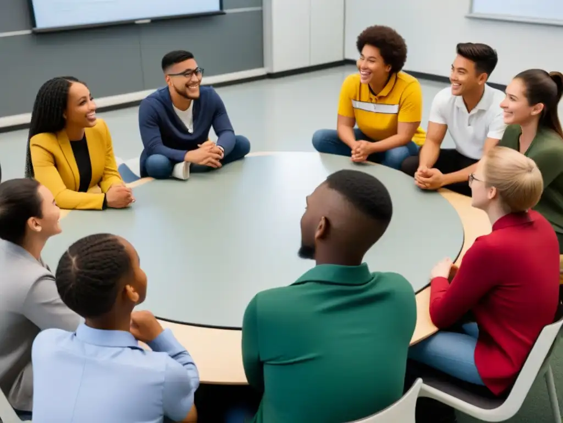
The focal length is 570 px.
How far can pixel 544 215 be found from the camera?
234 centimetres

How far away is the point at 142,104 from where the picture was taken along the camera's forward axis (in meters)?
3.03

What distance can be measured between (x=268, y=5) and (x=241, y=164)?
470cm

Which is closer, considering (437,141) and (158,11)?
(437,141)

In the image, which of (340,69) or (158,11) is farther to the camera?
(340,69)

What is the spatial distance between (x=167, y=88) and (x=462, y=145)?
1633 mm

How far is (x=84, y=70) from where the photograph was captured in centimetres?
585

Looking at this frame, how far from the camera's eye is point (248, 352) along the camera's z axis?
132 cm

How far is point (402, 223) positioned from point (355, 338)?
3.78ft

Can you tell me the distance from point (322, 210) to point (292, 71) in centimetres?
660

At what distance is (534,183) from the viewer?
5.29 feet

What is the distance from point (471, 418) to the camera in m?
2.11

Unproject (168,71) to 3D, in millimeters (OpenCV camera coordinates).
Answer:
(-604, -749, 3043)

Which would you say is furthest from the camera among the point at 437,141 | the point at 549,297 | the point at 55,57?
the point at 55,57

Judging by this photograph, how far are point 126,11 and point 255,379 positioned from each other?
5.41 meters

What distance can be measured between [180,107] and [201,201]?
0.85 metres

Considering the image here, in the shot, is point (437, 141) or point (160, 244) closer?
point (160, 244)

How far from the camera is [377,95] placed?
3.25 m

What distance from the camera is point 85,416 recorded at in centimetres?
120

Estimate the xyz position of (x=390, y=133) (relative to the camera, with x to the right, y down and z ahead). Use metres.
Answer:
(0.63, -0.45, 3.31)

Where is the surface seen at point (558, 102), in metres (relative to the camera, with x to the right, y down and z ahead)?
(1.18, -0.47, 2.43)

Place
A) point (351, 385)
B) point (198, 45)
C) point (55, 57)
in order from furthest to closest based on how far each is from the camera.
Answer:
point (198, 45) → point (55, 57) → point (351, 385)

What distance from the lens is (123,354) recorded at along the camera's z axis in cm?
125
